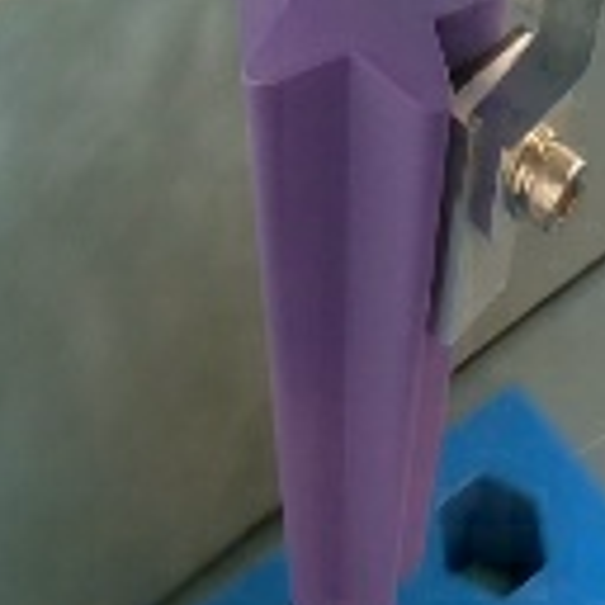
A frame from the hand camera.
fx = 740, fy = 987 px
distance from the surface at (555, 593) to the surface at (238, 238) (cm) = 18.0
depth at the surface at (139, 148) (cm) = 33.3
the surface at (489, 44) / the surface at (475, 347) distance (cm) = 29.2
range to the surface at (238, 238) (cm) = 34.7
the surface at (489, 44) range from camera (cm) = 11.1
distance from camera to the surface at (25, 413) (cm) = 30.8
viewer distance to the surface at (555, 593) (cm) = 26.1
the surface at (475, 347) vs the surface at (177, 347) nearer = surface at (177, 347)
